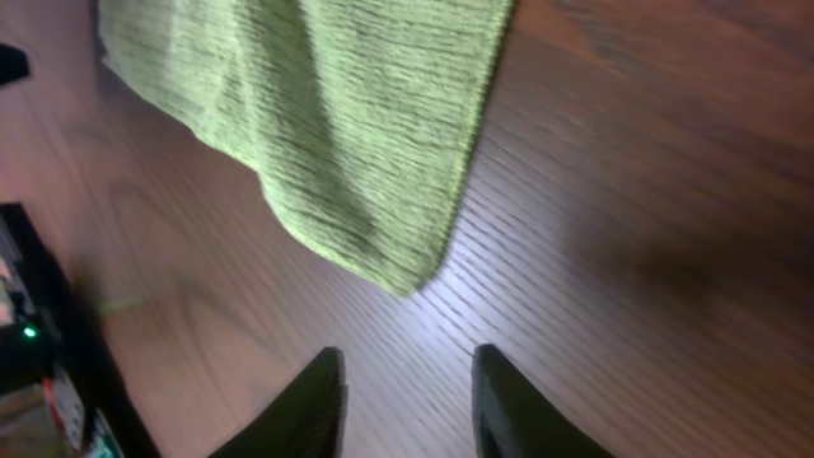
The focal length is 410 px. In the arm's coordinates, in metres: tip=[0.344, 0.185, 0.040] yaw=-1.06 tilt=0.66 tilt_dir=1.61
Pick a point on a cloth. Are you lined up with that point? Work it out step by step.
Cloth: at (318, 127)
Going straight down, the gripper lands at: (494, 311)
Offset right in the image ≈ -0.078 m
Offset up in the image ≈ 0.064 m
Image right, in the arm's axes = (cos(yaw), sin(yaw)) = (cos(-1.06), sin(-1.06)) = (0.489, -0.872)
Image up, in the arm's axes = (-sin(yaw), cos(yaw)) = (0.872, 0.489)
Move = offset right × image right + offset up × image up = -0.078 × (0.489, -0.872) + 0.064 × (0.872, 0.489) = (0.018, 0.099) m
Target = tip + move = (0.344, 0.185) + (0.018, 0.099) = (0.362, 0.284) m
Length of the move = √(0.018² + 0.099²) = 0.101 m
Lined up (within 0.02 m)? 0.101 ≥ 0.02, so no
